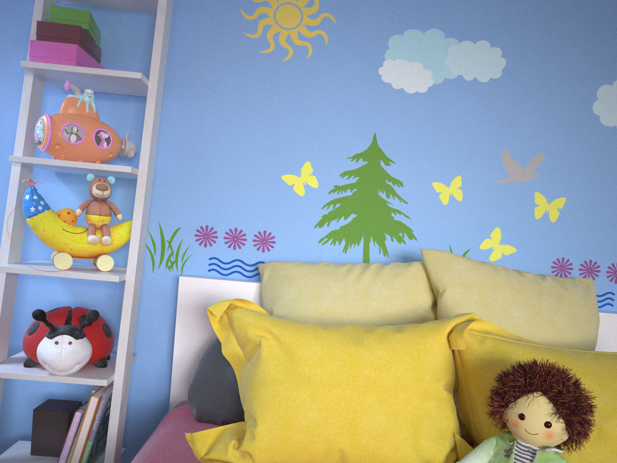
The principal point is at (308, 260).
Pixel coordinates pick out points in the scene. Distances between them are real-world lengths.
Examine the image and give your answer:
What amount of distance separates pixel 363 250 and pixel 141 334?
80cm

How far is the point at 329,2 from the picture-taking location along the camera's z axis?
175 cm

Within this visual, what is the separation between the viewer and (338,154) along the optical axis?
70.1 inches

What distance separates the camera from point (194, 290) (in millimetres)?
1708

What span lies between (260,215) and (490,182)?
785mm

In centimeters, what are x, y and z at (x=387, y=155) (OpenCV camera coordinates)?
(26, -35, 179)

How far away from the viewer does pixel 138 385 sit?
1804 mm

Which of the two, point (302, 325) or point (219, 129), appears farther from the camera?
point (219, 129)

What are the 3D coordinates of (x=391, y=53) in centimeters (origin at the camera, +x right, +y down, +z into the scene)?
(27, -69, 177)

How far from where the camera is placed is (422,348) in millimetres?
1194

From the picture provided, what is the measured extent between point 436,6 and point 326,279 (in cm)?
99

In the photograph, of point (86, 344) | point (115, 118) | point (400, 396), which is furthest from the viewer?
point (115, 118)

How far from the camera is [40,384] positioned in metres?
1.79

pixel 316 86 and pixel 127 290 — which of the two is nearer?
pixel 127 290

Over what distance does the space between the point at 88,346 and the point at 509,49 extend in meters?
1.62

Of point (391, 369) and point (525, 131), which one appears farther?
point (525, 131)

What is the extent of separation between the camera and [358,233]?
1800 millimetres

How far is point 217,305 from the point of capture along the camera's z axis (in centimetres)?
133

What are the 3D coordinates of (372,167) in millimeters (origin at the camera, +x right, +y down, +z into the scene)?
(213, -311, 1788)

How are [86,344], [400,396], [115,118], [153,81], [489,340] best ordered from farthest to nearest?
1. [115,118]
2. [153,81]
3. [86,344]
4. [489,340]
5. [400,396]

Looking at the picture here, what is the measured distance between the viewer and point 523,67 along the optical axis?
5.85 ft

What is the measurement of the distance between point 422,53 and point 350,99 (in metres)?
0.28

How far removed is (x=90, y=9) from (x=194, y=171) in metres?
0.62
